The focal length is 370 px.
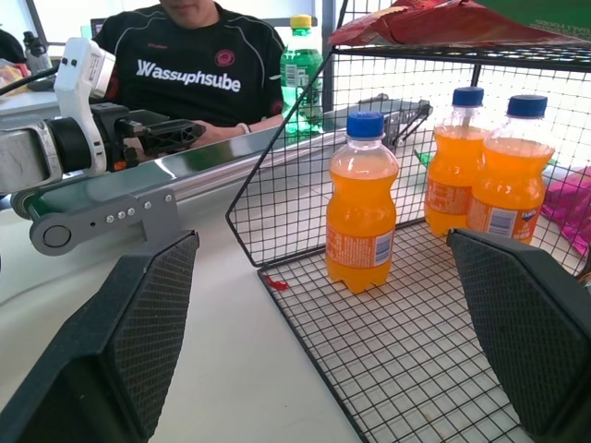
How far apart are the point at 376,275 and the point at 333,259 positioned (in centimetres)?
4.1

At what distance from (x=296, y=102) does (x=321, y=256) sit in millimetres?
165

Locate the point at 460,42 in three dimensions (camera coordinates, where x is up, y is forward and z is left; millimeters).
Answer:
(93, 190, -89)

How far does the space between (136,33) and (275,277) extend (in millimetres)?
778

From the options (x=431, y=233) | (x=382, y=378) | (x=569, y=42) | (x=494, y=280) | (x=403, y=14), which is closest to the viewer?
(x=494, y=280)

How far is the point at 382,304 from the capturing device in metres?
0.327

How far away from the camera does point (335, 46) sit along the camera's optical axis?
28.5cm

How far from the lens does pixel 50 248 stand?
33.8cm

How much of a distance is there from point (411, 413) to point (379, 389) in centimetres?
2.6

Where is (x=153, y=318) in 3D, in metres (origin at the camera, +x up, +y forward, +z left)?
(-0.019, 0.070, 0.027)

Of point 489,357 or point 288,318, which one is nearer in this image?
point 489,357

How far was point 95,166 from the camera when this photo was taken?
34.1 cm

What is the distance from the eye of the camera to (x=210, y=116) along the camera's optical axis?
917 millimetres

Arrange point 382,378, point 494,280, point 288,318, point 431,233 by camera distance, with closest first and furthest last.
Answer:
point 494,280
point 382,378
point 288,318
point 431,233

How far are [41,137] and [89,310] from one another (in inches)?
12.14

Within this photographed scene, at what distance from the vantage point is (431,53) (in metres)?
0.217

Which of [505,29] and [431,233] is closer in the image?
[505,29]

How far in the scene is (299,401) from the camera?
0.817ft

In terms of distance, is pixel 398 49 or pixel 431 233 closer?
pixel 398 49

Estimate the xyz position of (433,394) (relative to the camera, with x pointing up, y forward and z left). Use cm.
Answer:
(-12.0, 24.7, -9.7)

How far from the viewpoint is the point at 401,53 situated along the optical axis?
0.770 feet

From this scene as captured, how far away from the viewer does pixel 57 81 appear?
1.065 ft
